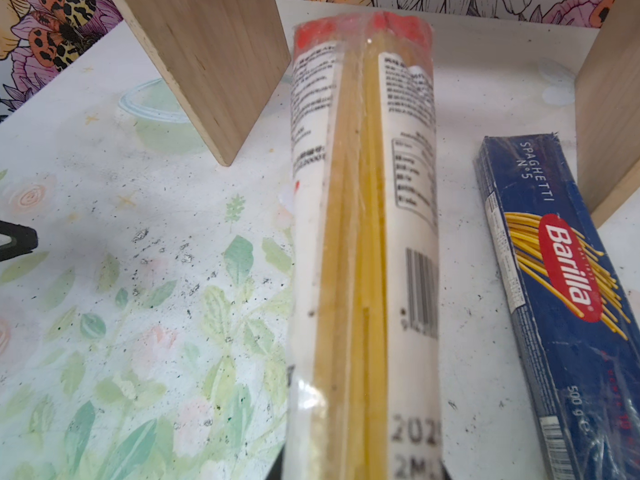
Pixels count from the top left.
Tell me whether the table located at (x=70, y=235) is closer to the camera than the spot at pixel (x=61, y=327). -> No
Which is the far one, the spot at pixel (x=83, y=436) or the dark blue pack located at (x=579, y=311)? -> The spot at pixel (x=83, y=436)
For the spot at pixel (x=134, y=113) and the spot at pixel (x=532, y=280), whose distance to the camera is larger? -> The spot at pixel (x=134, y=113)
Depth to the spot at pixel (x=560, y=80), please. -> About 33.9 cm
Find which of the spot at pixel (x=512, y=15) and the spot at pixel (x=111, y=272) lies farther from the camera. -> The spot at pixel (x=512, y=15)
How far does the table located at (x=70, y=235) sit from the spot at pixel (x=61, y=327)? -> About 10.8 cm
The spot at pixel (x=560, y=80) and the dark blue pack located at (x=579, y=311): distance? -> About 29.5 cm
